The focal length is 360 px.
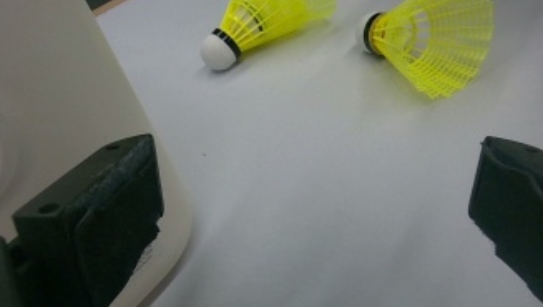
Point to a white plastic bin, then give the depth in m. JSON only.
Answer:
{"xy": [32, 93], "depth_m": 0.103}

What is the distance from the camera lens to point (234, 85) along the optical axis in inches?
10.37

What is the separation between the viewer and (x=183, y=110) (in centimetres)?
25.4

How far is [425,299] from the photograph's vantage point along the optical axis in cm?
12.8

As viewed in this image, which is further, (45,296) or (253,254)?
(253,254)

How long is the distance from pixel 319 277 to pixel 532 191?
93 mm

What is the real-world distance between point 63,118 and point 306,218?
104 millimetres

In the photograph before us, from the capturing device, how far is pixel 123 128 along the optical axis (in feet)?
0.428

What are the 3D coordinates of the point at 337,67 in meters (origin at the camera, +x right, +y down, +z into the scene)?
(0.047, -0.060, 0.251)

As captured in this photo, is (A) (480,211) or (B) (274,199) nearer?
(A) (480,211)

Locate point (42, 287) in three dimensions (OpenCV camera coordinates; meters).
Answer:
(-0.043, 0.026, 0.069)

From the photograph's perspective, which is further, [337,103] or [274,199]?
[337,103]

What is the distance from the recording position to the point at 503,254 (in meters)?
0.077

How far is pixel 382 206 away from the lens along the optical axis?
162 millimetres

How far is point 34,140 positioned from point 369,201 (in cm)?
13.0

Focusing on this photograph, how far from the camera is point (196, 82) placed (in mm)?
279

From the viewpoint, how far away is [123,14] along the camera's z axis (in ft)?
1.394
